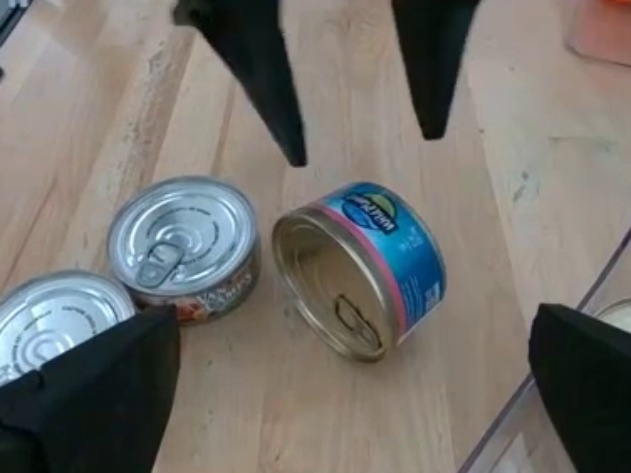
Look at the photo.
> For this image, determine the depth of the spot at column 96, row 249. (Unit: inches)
13.3 inches
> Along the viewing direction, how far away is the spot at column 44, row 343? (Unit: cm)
26.4 centimeters
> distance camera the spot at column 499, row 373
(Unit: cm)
28.2 centimeters
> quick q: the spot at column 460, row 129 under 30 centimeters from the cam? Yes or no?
No
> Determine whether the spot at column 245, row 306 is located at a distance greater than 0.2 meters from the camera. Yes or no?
Yes
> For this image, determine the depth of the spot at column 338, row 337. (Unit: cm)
28.0 centimeters
